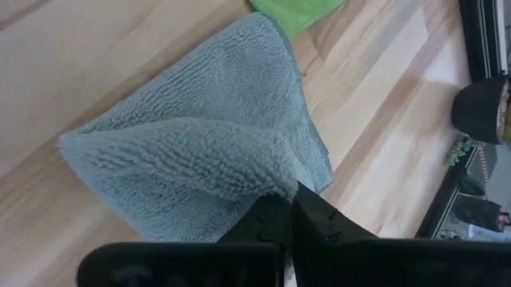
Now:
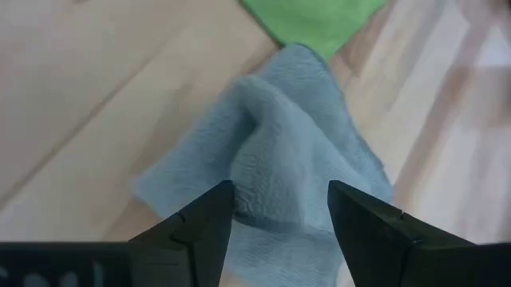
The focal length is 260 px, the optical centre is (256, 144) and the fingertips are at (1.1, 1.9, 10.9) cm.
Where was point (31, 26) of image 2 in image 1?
out of view
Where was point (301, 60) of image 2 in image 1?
[262, 33]
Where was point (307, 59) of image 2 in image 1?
[269, 33]
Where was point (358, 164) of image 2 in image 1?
[306, 150]
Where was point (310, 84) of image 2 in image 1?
[268, 60]
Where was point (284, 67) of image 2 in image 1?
[244, 37]
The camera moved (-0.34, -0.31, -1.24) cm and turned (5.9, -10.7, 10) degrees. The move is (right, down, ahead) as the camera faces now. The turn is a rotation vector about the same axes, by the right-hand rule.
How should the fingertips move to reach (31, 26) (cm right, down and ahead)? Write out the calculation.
Same point in image 1: out of view, so can't triangulate
Depth ≈ 13.0 cm
Right of the camera ≈ -11.4 cm
Down from the camera ≈ -5.9 cm
From the fingertips = (right, down, depth) − fingertips = (-11.4, -5.9, 13.0) − (1.1, 1.9, 10.9) = (-12.5, -7.8, 2.1) cm
Between the fingers? no
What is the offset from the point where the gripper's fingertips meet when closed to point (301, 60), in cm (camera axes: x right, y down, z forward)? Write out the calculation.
Same point in image 1: (262, 33)
Lens distortion: small
Without the rotation = (262, 33) rotated by (-5.9, 10.7, -10) degrees = (293, 58)
Disparity in x = 293 − 301 = -8 px, too small to triangulate
Depth ≈ 17.1 cm
Right of the camera = (x − centre x) × depth ÷ focal length = (301 − 256) × 17.1 ÷ 260 = 3.0 cm
Down from the camera = (y − centre y) × depth ÷ focal length = (60 − 144) × 17.1 ÷ 260 = -5.5 cm
From the fingertips = (right, down, depth) − fingertips = (3.0, -5.5, 17.1) − (1.1, 1.9, 10.9) = (1.9, -7.4, 6.2) cm
Between the fingers? no
